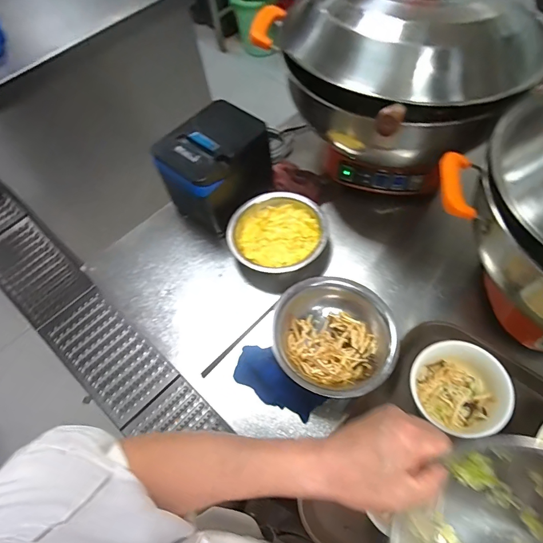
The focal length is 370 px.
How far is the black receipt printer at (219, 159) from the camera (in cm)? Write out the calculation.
Edges: (172, 202), (268, 132)
Actual size: about 22.0 cm
Size in the image = sqrt((268 - 172)^2 + (202 - 132)^2) = 119 px
Depth = focal length * actual size / size in the image = 370 * 22.0 / 119 = 68.4 cm
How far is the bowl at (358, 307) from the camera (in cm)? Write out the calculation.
Edges: (272, 338), (397, 338)
Actual size: about 19.1 cm
Size in the image = 397 - 272 = 125 px
Depth = focal length * actual size / size in the image = 370 * 19.1 / 125 = 56.5 cm
